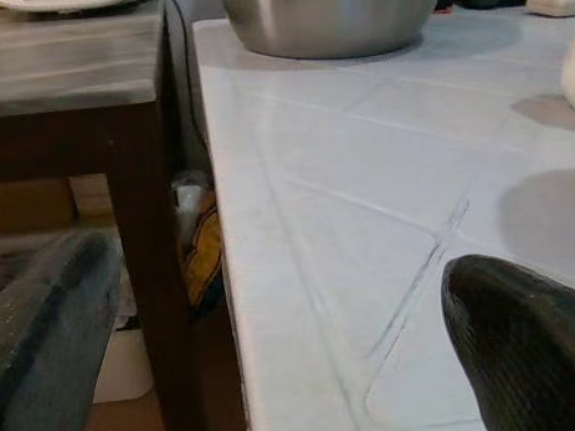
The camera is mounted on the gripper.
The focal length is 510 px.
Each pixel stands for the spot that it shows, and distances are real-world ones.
The Euclidean distance from pixel [19, 414] to pixel [503, 364] measures 71 mm.
A string stretched from pixel [369, 88] to pixel [379, 328] would measure 281 mm.
From the viewpoint, pixel [369, 88] is farther than pixel [503, 364] by approximately 334 mm.
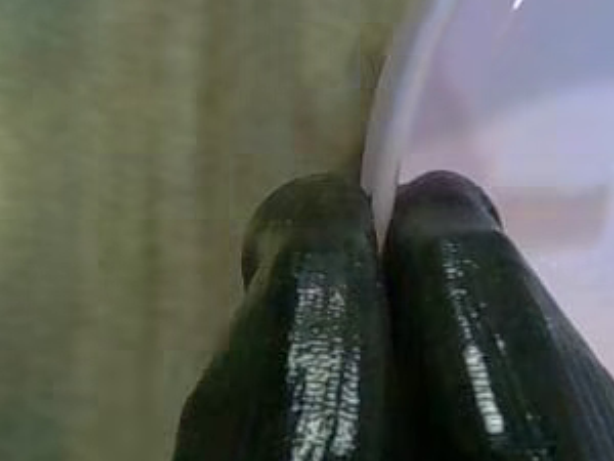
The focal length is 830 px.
The Euclidean distance from pixel [545, 111] to pixel [459, 304] measures 71 mm.
A string stretched from pixel [328, 316] to pixel [465, 437] would measure 14 mm.
From the viewpoint, pixel [393, 134] is farther than pixel [459, 304] by approximately 23 mm.
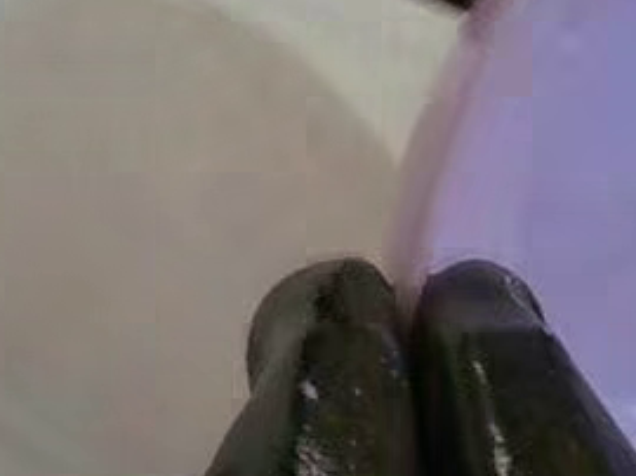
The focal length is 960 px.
The Euclidean distance from pixel [276, 107] to pixel [45, 222] measures 74 mm.
A string stretched from pixel [340, 95] to pixel [8, 444] would measure 128 mm.
From the viewpoint, pixel [340, 95] is farther than pixel [64, 371] by approximately 91 mm.
